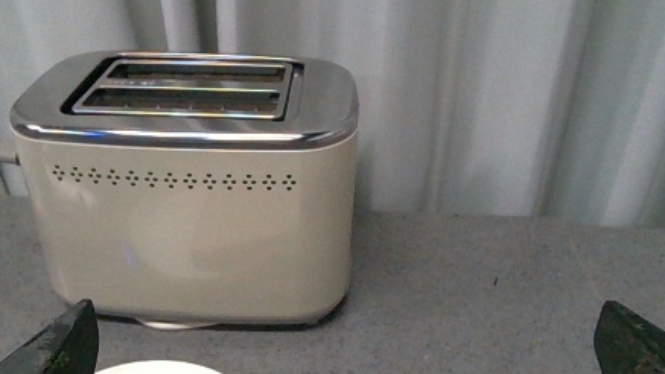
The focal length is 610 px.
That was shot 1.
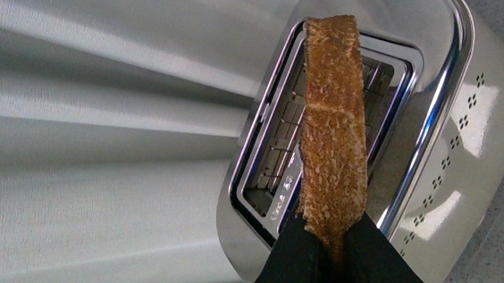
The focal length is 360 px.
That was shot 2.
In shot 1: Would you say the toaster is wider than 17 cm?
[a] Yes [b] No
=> a
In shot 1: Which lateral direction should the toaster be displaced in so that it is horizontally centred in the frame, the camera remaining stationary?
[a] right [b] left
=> a
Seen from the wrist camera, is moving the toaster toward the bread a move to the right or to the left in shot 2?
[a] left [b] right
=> a
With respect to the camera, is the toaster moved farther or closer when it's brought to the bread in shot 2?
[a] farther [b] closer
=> b
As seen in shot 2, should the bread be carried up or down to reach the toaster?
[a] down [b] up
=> b
